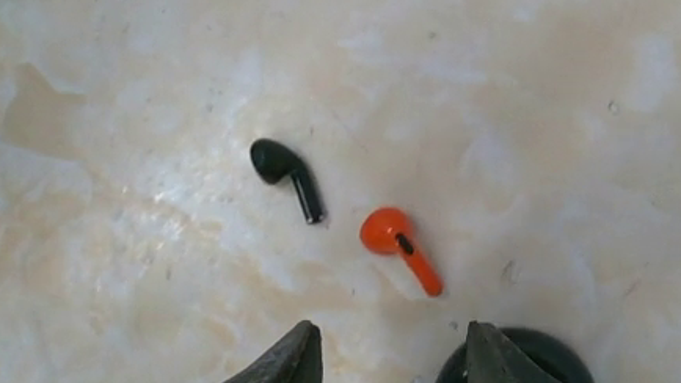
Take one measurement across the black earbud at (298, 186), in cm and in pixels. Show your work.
Physical span ≈ 3.2 cm
Edges: (254, 142), (325, 213)
Apparent span = √((325 − 254)² + (213 − 142)²) = 100 px
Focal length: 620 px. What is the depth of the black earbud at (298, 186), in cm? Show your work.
Distance from the camera = focal length × physical span ÷ apparent span = 620 × 3.2 ÷ 100 = 19.8 cm
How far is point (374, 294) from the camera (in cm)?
20.2
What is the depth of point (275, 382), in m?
0.103
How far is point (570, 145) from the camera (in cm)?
19.7
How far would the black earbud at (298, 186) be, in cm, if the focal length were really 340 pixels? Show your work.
Distance from the camera = focal length × physical span ÷ apparent span = 340 × 3.2 ÷ 100 = 10.9 cm
